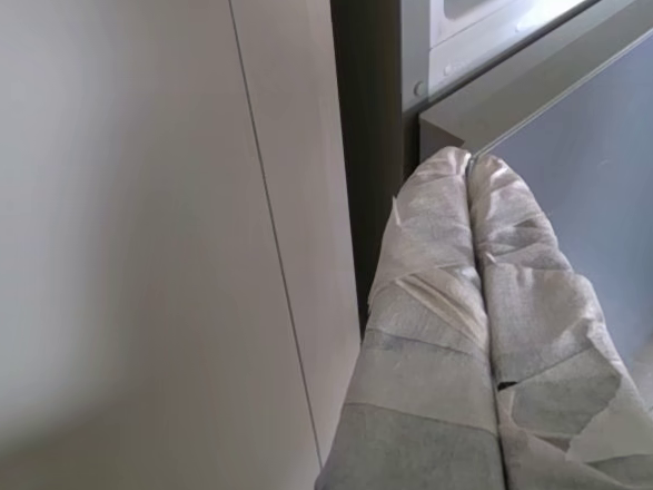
How much more distant than the spot at pixel (10, 468) is the spot at pixel (556, 49)? Roughly is fine. 11 centimeters
Is the spot at pixel (589, 213) farther from the camera than the spot at pixel (388, 80), or is it the other way around? The spot at pixel (589, 213)
distance camera the spot at pixel (563, 88)
Roughly is fine. 51 centimeters
What's the distance from my viewpoint to the spot at pixel (315, 164)? Roughly is fine. 48 centimeters
how far away is the spot at pixel (512, 38) from the camera in this shot
Roughly is fine. 53 centimeters
